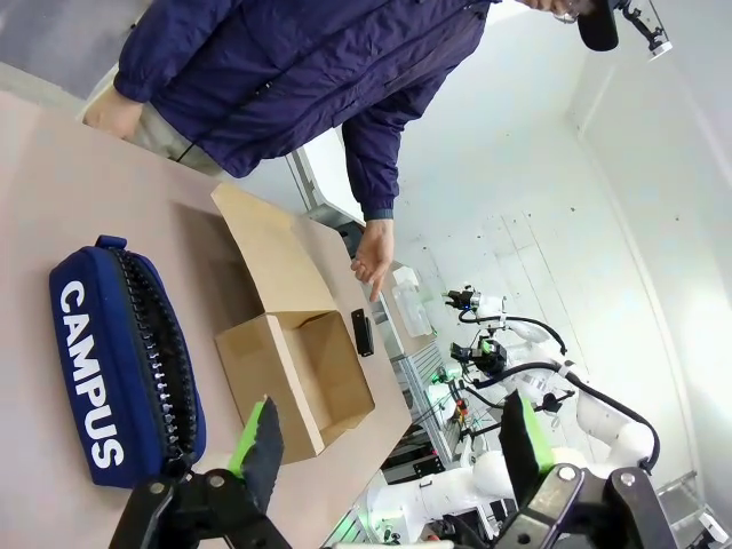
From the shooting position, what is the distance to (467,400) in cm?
235.1

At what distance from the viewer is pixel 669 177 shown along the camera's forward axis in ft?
6.96

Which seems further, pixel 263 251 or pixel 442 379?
pixel 442 379

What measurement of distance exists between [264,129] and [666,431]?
4015 millimetres

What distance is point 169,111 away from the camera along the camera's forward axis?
58.1cm

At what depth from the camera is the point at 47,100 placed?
128.0 centimetres

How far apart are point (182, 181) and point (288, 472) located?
1.480ft

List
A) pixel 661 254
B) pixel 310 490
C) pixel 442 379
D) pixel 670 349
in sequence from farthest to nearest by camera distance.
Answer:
pixel 670 349
pixel 661 254
pixel 442 379
pixel 310 490

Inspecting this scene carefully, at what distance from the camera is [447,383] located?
7.074 feet

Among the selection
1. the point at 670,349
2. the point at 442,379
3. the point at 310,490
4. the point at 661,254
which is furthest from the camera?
the point at 670,349

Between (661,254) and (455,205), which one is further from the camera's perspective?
(455,205)

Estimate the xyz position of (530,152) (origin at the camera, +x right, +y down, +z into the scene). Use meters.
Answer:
(1.420, -1.111, 3.295)

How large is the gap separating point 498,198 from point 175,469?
3458mm

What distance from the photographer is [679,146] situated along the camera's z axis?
186.0 cm

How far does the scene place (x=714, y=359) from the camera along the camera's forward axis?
2224 millimetres

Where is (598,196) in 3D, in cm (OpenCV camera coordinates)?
(200.2, -72.9, 314.1)

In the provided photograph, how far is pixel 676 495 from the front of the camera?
9.226 feet

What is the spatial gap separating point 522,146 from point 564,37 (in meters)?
1.34

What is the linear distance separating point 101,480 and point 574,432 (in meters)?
3.77

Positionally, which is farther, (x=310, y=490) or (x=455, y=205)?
(x=455, y=205)

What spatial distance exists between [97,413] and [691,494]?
4.59 metres

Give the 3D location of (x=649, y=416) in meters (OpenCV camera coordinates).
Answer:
(2.520, 1.214, 2.953)

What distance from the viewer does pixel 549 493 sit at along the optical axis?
0.09 m
